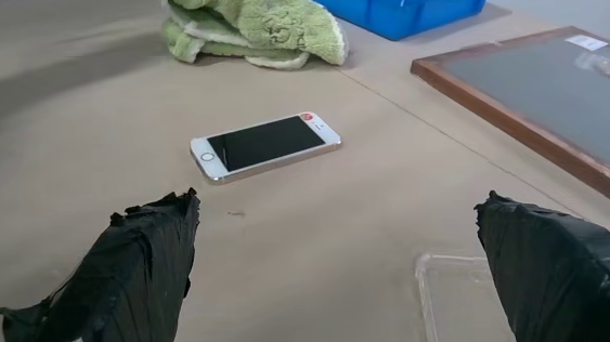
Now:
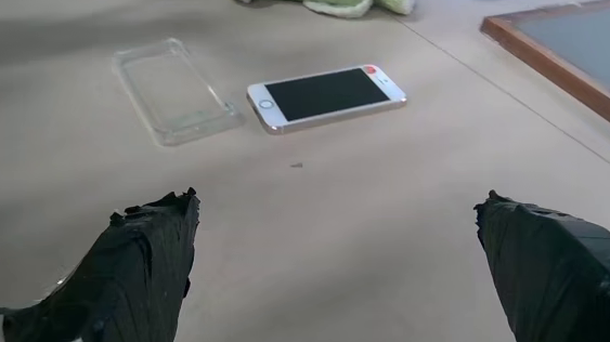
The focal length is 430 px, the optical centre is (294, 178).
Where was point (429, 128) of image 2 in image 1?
[364, 167]
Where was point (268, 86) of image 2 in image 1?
[209, 139]
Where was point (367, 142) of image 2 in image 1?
[306, 185]
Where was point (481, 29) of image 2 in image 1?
[411, 71]
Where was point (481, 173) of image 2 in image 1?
[416, 208]
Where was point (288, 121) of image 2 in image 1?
[229, 171]
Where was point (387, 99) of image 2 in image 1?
[323, 142]
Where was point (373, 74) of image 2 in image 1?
[310, 120]
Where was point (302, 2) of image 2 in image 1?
[244, 58]
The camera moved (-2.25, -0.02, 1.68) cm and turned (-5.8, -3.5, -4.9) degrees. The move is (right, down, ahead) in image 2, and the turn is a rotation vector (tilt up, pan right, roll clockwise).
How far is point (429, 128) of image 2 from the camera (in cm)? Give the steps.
In image 1: (364, 167)
Lens distortion: small
Corrected for the turn = (364, 167) rotated by (5.8, 3.5, 4.9) degrees = (394, 130)
Shift in x = 394 - 429 = -35 px
Pixels from centre = 394 - 294 = 100 px
Depth = (focal length × move right - pixels from centre × move ahead) / shift = (430 × (-2.25) - 100 × 1.68) / (-35) = (-967.5 - 168) / (-35) = -1135.5 / (-35) = 32.4 cm
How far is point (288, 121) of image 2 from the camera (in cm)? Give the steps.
In image 1: (229, 171)
Lens distortion: small
Corrected for the turn = (229, 171) rotated by (5.8, 3.5, 4.9) degrees = (258, 123)
Shift in x = 258 - 288 = -30 px
Pixels from centre = 258 - 294 = -36 px
Depth = (focal length × move right - pixels from centre × move ahead) / shift = (430 × (-2.25) - (-36) × 1.68) / (-30) = (-967.5 - (-60.48)) / (-30) = -907.02 / (-30) = 30.2 cm
